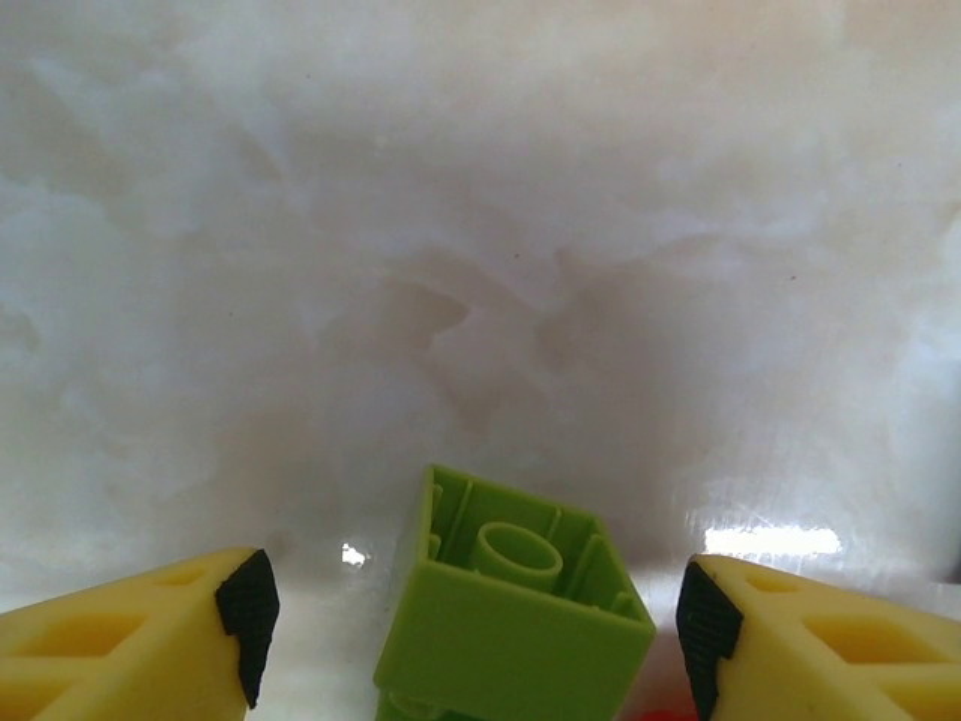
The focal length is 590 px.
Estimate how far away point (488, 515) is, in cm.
9.6
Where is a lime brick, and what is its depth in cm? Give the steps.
Position in the image: (511, 624)
Endpoints: (403, 592), (644, 655)
Size in pixels = √((644 - 403)² + (655 - 592)²) = 249 px
Actual size ≈ 3.1 cm
Distance = focal length × actual size / size in pixels = 590 × 3.1 / 249 = 7.3 cm
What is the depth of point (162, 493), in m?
0.100
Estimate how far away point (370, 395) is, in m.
0.098
